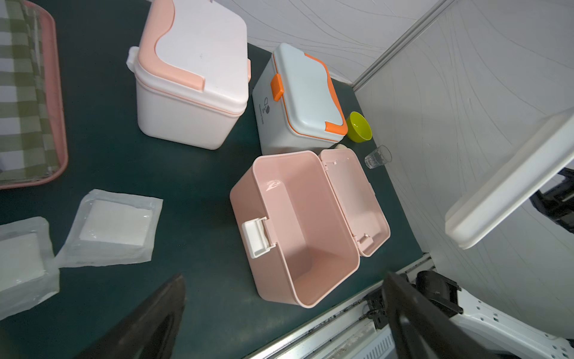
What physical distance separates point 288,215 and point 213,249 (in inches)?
6.87

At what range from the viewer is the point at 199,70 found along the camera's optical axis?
277 millimetres

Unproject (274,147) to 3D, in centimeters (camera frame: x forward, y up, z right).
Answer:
(44.3, 5.7, -2.1)

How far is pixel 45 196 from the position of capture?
0.854ft

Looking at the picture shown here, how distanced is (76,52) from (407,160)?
3.140 feet

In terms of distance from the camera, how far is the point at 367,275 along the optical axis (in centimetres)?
52.1

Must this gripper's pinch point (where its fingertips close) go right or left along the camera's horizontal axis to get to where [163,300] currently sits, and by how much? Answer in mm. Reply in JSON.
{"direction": "left", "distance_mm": 47}

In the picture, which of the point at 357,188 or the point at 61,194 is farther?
the point at 357,188

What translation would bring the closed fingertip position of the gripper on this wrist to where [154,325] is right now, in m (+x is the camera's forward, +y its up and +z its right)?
(-0.021, -0.001, -0.048)

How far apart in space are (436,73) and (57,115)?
1000mm

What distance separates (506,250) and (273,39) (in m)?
0.91

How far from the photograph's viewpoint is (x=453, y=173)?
0.67 meters

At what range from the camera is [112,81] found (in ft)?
1.17

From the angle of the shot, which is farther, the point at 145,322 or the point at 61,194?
the point at 61,194

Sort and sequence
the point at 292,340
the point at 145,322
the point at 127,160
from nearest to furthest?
1. the point at 145,322
2. the point at 127,160
3. the point at 292,340

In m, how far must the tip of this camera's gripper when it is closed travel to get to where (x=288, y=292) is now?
0.20

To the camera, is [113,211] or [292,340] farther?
[292,340]

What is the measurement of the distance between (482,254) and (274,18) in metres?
0.91

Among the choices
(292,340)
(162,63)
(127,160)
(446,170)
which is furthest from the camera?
(446,170)

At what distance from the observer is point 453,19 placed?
2.206ft

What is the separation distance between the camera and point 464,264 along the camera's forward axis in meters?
0.65

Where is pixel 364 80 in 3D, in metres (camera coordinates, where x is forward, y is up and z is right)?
(0.912, 0.403, 0.367)

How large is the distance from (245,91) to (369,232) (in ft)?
1.22

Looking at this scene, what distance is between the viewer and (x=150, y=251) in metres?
0.30

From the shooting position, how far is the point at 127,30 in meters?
0.41

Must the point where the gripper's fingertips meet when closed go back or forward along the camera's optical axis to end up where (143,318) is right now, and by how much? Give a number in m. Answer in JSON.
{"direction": "back", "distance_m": 0.026}

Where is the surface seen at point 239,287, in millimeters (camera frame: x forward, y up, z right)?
(347, -182, -76)
